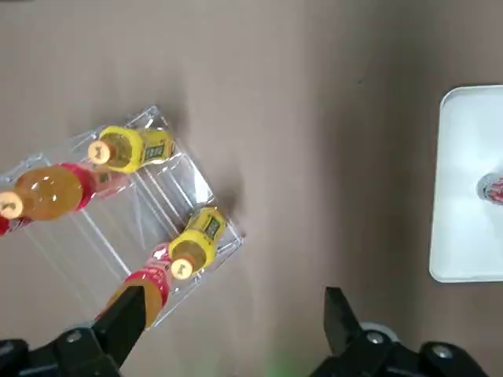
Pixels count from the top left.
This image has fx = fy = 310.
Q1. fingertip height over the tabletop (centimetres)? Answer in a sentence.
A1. The drop is 44 centimeters.

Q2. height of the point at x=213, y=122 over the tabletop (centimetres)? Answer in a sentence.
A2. Its height is 0 centimeters.

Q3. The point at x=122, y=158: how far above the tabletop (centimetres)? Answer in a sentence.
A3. Its height is 19 centimeters.

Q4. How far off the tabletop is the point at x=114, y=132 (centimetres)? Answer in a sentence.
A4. It's 17 centimeters up.

